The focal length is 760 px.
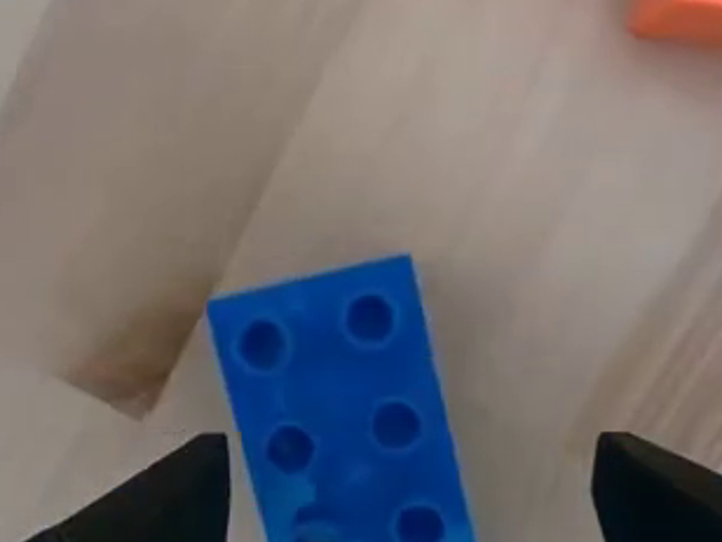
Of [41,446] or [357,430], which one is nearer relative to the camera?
[357,430]

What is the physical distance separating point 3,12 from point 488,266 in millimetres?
99

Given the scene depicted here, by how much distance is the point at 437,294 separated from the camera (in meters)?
0.138

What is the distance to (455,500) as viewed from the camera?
114mm

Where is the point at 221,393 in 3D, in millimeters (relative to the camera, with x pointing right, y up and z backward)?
(-26, -23, -140)

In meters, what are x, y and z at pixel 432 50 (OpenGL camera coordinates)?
(0.012, 0.038, -0.137)

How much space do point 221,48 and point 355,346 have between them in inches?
2.41

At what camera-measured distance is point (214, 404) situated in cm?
14.0

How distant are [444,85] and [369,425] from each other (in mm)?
62

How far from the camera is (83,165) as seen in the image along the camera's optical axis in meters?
0.140

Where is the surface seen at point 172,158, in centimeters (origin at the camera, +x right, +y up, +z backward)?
(-3.4, 2.0, -13.9)

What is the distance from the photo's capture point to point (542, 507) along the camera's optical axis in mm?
138

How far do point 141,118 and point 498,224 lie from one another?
6.7 centimetres

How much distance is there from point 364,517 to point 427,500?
1.0 centimetres

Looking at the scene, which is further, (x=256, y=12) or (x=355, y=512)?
(x=256, y=12)

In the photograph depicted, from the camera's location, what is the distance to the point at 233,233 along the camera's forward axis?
0.455 feet

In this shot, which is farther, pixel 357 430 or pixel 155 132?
pixel 155 132

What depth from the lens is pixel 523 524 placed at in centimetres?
13.8

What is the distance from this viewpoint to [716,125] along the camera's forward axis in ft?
0.444

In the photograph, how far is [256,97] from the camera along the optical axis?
13.8cm
